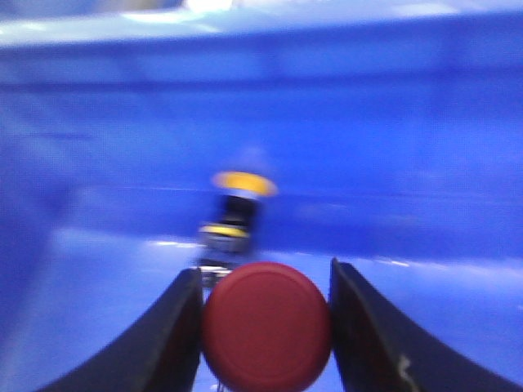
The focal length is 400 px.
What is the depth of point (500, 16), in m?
0.126
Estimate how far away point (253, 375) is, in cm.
9.9
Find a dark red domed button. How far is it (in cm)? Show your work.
Pixel: (267, 316)
Endpoints: (203, 327), (330, 327)
Apparent span = 330 - 203 = 127 px
Actual span ~ 3.3 cm
Depth = focal length * actual span / apparent span = 400 * 3.3 / 127 = 10.4 cm
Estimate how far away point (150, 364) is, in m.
0.070
